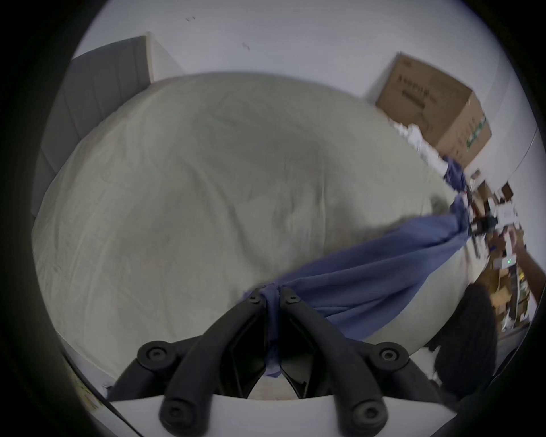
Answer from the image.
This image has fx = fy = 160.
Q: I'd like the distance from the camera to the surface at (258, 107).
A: 0.36 meters
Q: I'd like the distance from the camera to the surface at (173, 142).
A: 0.25 meters
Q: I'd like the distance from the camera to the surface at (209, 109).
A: 0.33 meters
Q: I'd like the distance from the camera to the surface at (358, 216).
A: 0.22 meters
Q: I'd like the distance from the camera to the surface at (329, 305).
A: 0.13 meters
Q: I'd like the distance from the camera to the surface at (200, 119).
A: 0.30 meters
